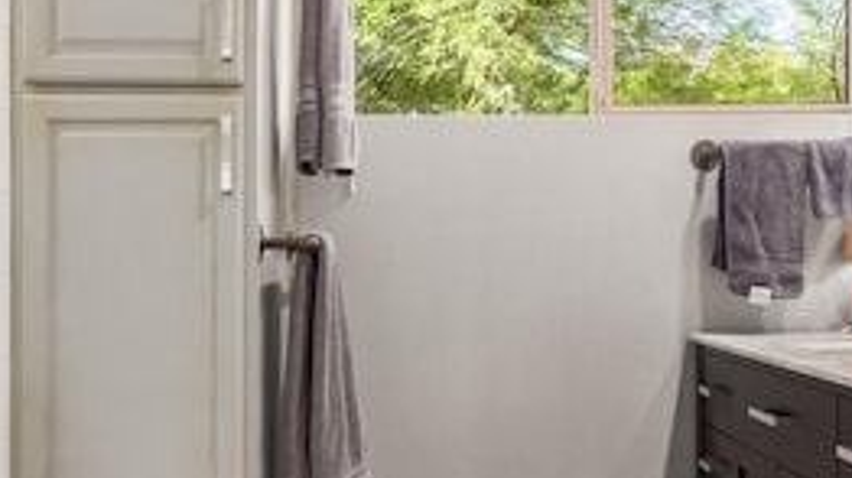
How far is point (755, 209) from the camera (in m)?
2.641
